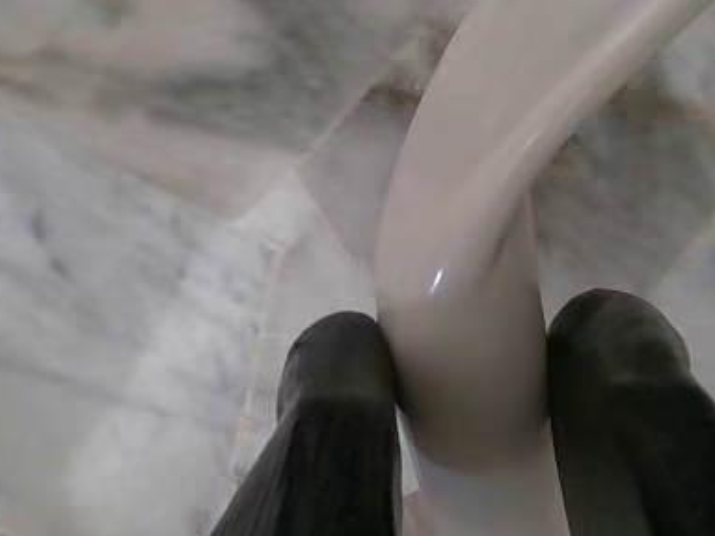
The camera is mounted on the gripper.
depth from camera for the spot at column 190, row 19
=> 0.696 meters
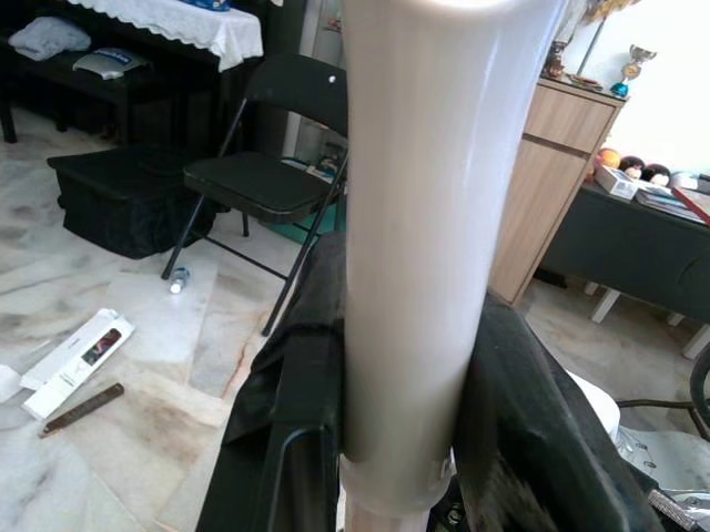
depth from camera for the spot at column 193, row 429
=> 1.058 meters
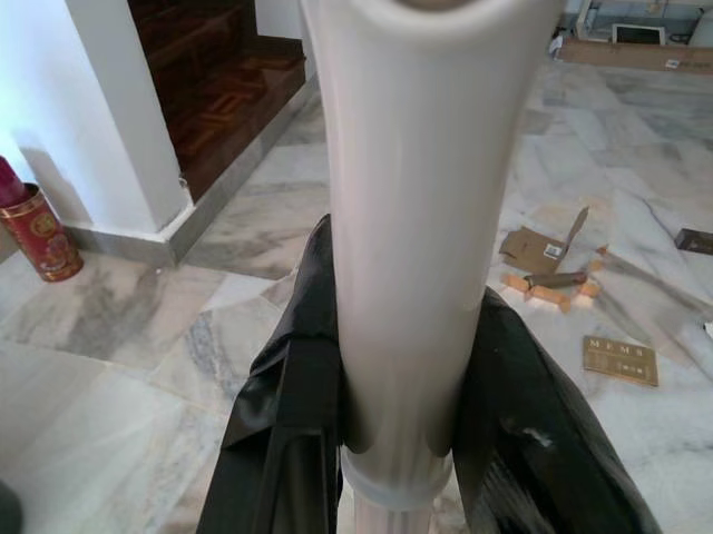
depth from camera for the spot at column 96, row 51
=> 0.839 meters
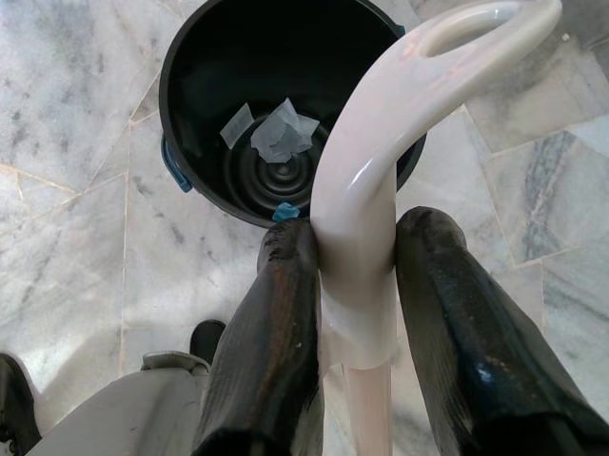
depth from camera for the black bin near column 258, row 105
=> 0.624 meters
